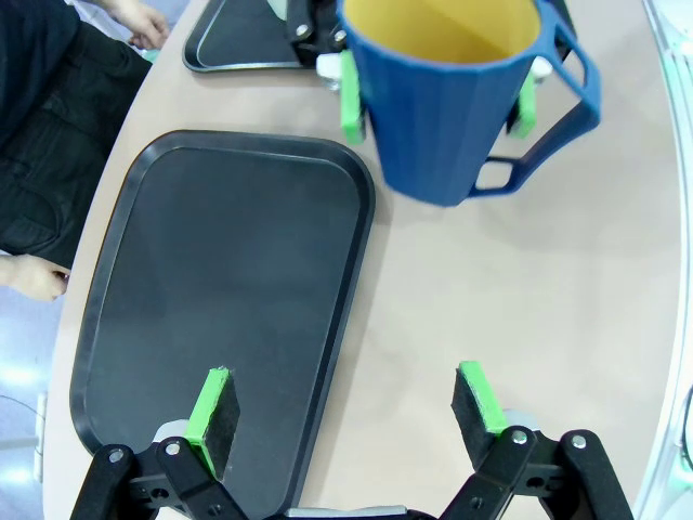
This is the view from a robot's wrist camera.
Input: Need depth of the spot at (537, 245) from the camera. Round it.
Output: Depth: 28 cm.
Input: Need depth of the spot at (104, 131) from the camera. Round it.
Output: Depth: 44 cm.
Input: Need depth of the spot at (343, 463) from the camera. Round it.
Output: Depth: 28 cm.
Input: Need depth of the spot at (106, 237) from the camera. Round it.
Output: Depth: 35 cm.
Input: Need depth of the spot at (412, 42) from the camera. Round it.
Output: Depth: 16 cm.
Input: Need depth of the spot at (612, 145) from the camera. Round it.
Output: Depth: 28 cm.
